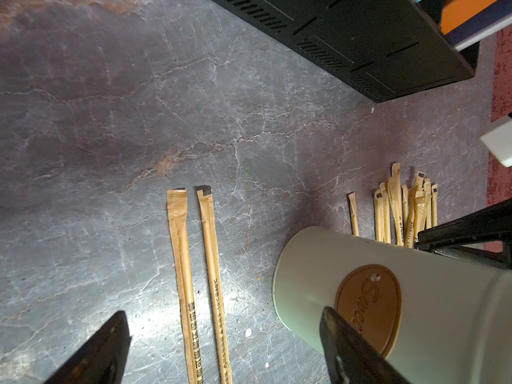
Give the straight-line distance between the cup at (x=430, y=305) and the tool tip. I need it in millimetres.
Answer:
121 millimeters
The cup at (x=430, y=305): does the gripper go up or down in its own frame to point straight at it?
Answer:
down
